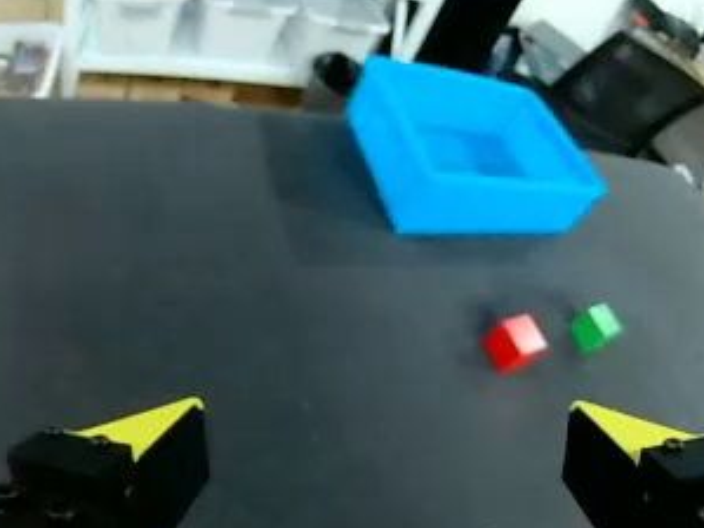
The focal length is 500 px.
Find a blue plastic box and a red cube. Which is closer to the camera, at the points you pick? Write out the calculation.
Blue plastic box: pixel (467, 154), depth ≈ 53.9 cm
Red cube: pixel (514, 342), depth ≈ 34.5 cm
Comparison: 34.5 < 53.9
Answer: red cube
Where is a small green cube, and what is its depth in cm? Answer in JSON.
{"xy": [596, 326], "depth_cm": 39.8}
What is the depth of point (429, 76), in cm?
49.4
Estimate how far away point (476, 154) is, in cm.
54.8
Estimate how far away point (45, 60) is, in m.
1.165
